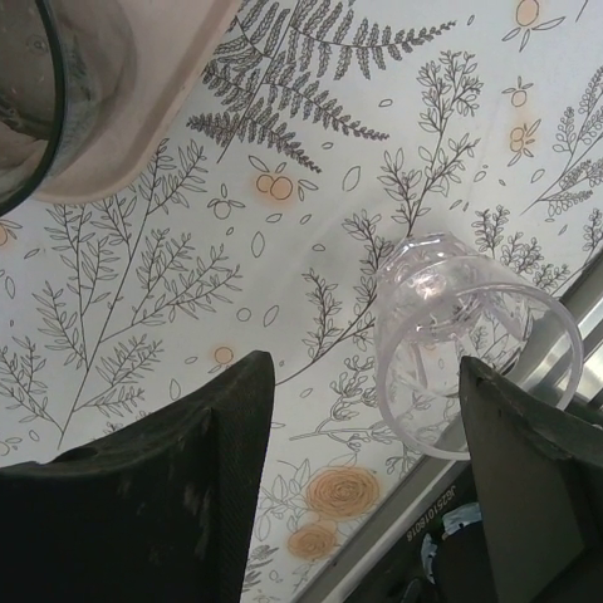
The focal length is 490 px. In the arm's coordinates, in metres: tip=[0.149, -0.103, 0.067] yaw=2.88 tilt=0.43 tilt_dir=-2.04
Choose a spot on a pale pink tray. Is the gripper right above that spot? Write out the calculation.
Pale pink tray: pixel (177, 32)
Spot straight below the gripper: (352, 281)
Offset right in the picture: about -0.056 m
Offset up in the picture: about 0.094 m
Picture right, in the arm's axes = (cos(yaw), sin(yaw)) = (cos(2.88), sin(2.88)) = (-0.966, 0.259)
Picture up, in the arm's axes = (-sin(yaw), cos(yaw)) = (-0.259, -0.966)
Move = offset right * picture right + offset up * picture up = -0.056 * (-0.966, 0.259) + 0.094 * (-0.259, -0.966) = (0.030, -0.105) m
New position = tip + move = (0.149, -0.103) + (0.030, -0.105) = (0.179, -0.208) m
Length of the move = sqrt(0.030^2 + (-0.105)^2) = 0.109 m
Lined up (within 0.02 m)? 0.109 >= 0.02, so no
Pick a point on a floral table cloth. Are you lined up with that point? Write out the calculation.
Floral table cloth: pixel (347, 126)
Spot straight below the gripper: (352, 281)
Offset right in the picture: about -0.001 m
Offset up in the picture: about 0.062 m
Picture right, in the arm's axes = (cos(yaw), sin(yaw)) = (cos(2.88), sin(2.88)) = (-0.966, 0.259)
Picture up, in the arm's axes = (-sin(yaw), cos(yaw)) = (-0.259, -0.966)
Move = offset right * picture right + offset up * picture up = -0.001 * (-0.966, 0.259) + 0.062 * (-0.259, -0.966) = (-0.015, -0.060) m
New position = tip + move = (0.149, -0.103) + (-0.015, -0.060) = (0.134, -0.163) m
Length of the move = sqrt((-0.015)^2 + (-0.060)^2) = 0.062 m
Lined up (within 0.02 m)? 0.062 >= 0.02, so no
